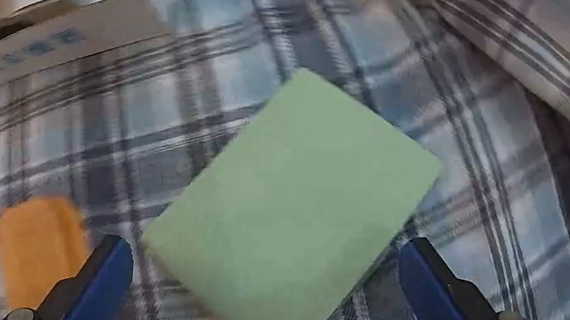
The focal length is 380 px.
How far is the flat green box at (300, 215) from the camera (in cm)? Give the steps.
Actual span ≈ 7.0 cm
Opposite edges: (226, 144), (365, 277)
Span in the image = √((365 − 226)² + (277 − 144)²) = 192 px
Depth = focal length × actual span / span in the image = 380 × 7.0 / 192 = 13.9 cm
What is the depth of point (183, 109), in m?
0.16
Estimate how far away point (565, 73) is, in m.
0.11
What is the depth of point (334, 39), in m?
0.16
